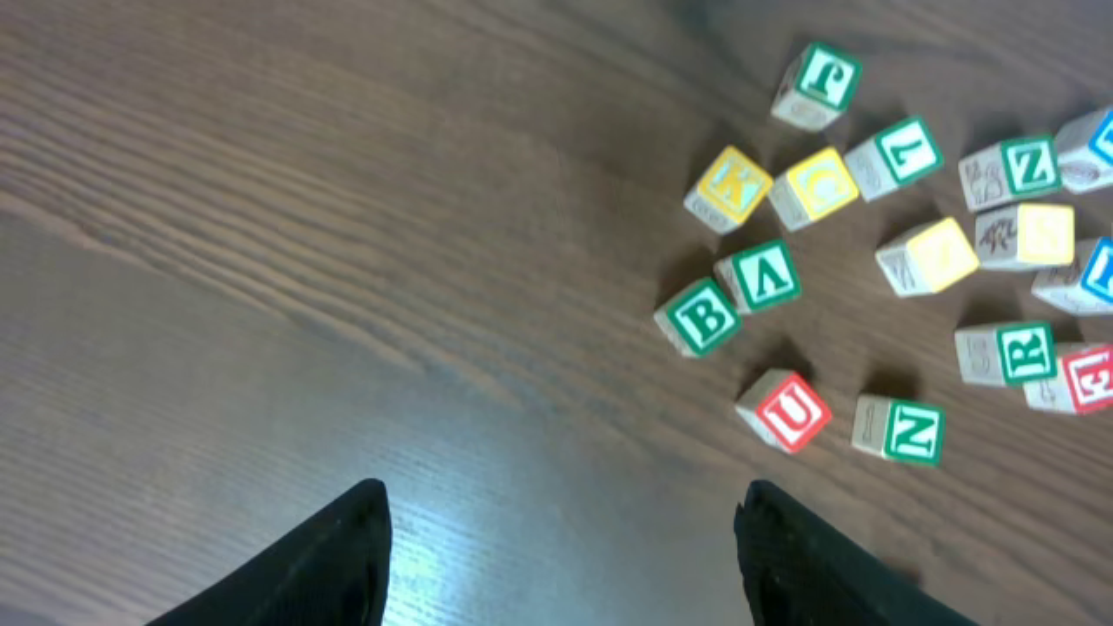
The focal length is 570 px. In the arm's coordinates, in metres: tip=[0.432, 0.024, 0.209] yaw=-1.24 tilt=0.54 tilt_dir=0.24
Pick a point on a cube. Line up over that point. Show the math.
Cube: pixel (818, 89)
Where the gripper would land: (536, 406)
Offset right in the image ≈ 0.144 m
Offset up in the image ≈ 0.167 m
Image right, in the arm's axes = (cos(yaw), sin(yaw)) = (cos(-1.24), sin(-1.24)) = (0.325, -0.946)
Image up, in the arm's axes = (-sin(yaw), cos(yaw)) = (0.946, 0.325)
Move = offset right * image right + offset up * image up = 0.144 * (0.325, -0.946) + 0.167 * (0.946, 0.325) = (0.205, -0.082) m
Goal = tip + move = (0.432, 0.024) + (0.205, -0.082) = (0.637, -0.058) m
Distance to move = sqrt(0.205^2 + (-0.082)^2) = 0.221 m
Lined up already (within 0.02 m)? 0.221 >= 0.02, so no
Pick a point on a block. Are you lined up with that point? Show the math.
Block: pixel (727, 192)
Where the gripper would land: (536, 406)
Offset right in the image ≈ 0.096 m
Offset up in the image ≈ 0.112 m
Image right, in the arm's axes = (cos(yaw), sin(yaw)) = (cos(-1.24), sin(-1.24)) = (0.325, -0.946)
Image up, in the arm's axes = (-sin(yaw), cos(yaw)) = (0.946, 0.325)
Move = offset right * image right + offset up * image up = 0.096 * (0.325, -0.946) + 0.112 * (0.946, 0.325) = (0.137, -0.054) m
Goal = tip + move = (0.432, 0.024) + (0.137, -0.054) = (0.569, -0.030) m
Distance to move = sqrt(0.137^2 + (-0.054)^2) = 0.147 m
Lined up (within 0.02 m)? 0.147 >= 0.02, so no
